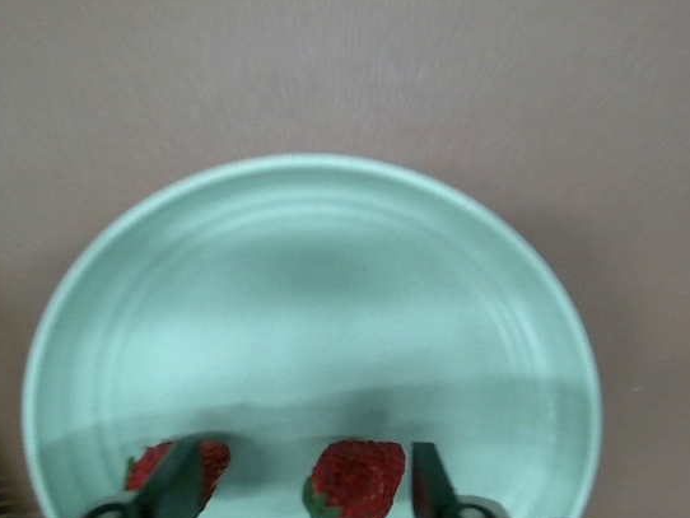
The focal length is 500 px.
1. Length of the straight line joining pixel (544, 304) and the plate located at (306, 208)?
8.7cm
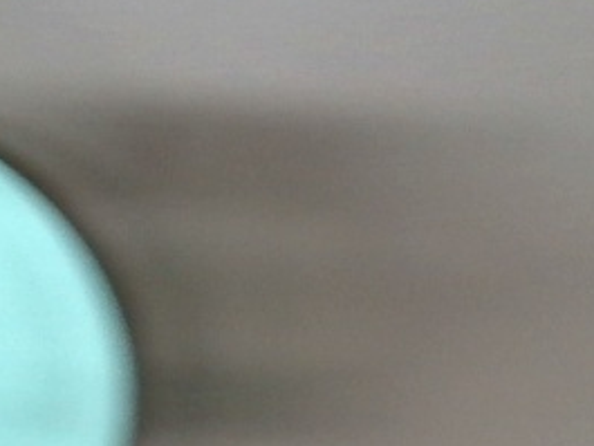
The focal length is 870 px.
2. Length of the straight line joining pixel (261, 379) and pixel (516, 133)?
12.6cm
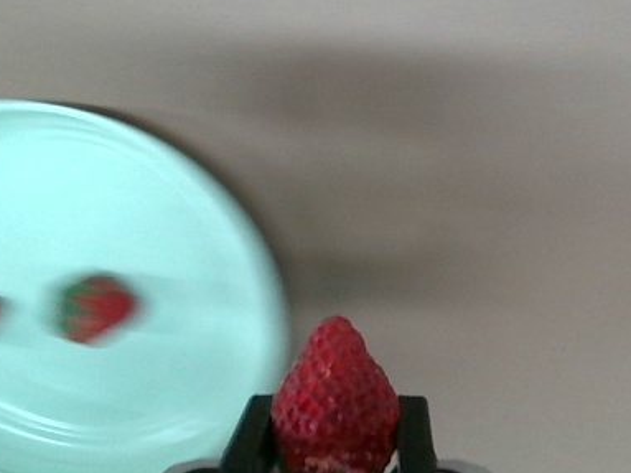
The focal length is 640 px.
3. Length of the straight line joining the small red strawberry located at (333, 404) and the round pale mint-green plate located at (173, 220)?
17.1cm
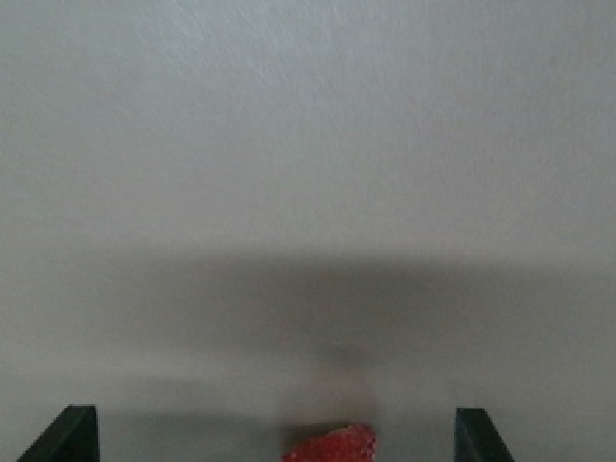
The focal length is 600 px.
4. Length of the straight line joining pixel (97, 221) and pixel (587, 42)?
16.4cm
